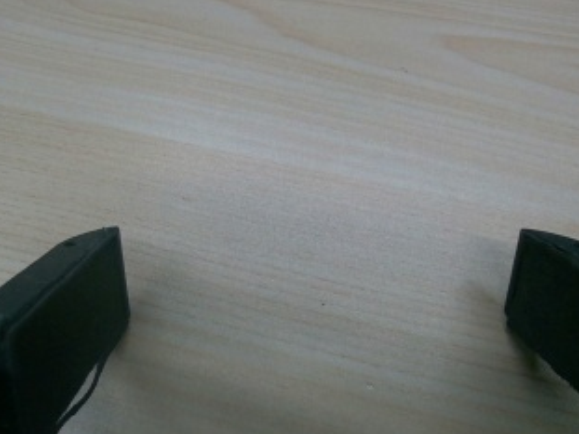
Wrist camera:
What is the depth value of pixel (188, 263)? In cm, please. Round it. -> 10 centimeters
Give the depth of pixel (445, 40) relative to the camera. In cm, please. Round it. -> 14 centimeters
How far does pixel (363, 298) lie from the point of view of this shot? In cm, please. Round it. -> 10 centimeters
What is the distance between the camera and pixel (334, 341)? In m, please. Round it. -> 0.09 meters
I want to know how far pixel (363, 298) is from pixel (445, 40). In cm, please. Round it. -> 10 centimeters
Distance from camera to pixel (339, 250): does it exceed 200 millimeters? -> no
